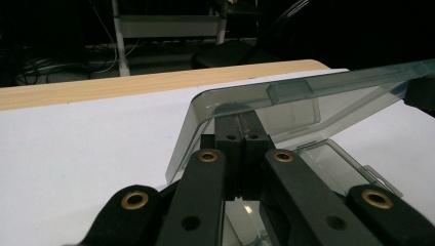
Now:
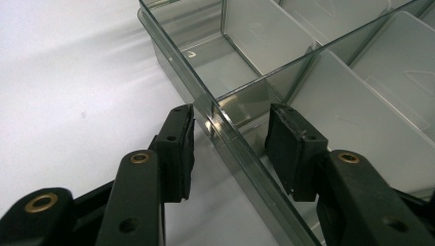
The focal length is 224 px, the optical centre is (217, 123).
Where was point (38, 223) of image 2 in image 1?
on the gripper
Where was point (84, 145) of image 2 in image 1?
out of view
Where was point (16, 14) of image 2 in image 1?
[96, 166]
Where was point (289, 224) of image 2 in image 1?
on the gripper
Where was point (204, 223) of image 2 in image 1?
out of view
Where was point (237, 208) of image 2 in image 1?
out of view
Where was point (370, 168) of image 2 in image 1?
on the gripper
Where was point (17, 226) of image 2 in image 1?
on the gripper
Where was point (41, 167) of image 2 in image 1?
out of view
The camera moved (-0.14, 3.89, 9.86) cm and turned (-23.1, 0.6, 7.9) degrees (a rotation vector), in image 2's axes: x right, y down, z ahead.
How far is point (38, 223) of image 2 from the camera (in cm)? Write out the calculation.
In image 1: it moves with the camera, so can't triangulate
Depth by eye ≈ 4.5 cm
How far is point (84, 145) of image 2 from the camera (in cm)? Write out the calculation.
In image 1: out of view, so can't triangulate
Depth by eye ≈ 10.9 cm
